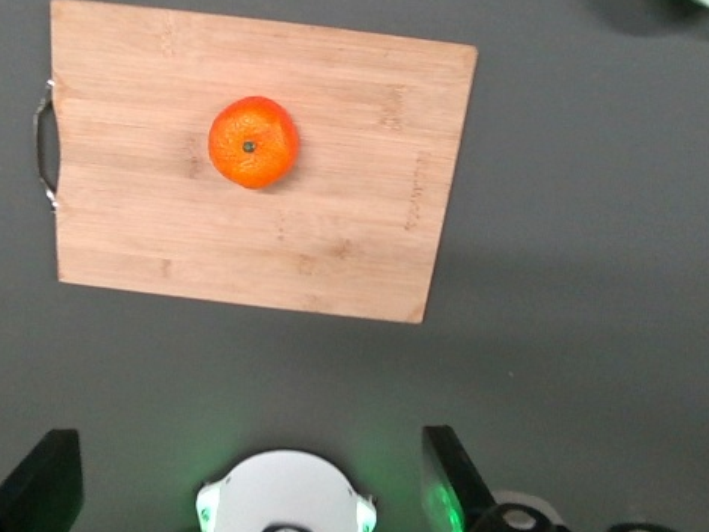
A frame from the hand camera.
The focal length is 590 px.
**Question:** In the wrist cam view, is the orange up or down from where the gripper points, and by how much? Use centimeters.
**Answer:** up 11.5 centimetres

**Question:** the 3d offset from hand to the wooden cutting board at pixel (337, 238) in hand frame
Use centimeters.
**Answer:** right 5.0 centimetres, up 3.8 centimetres, forward 33.9 centimetres

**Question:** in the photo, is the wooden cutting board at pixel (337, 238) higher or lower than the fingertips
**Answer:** higher

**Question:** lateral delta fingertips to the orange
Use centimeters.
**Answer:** left 1.7 centimetres

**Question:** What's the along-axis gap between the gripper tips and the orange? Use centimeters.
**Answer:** 26.7 centimetres

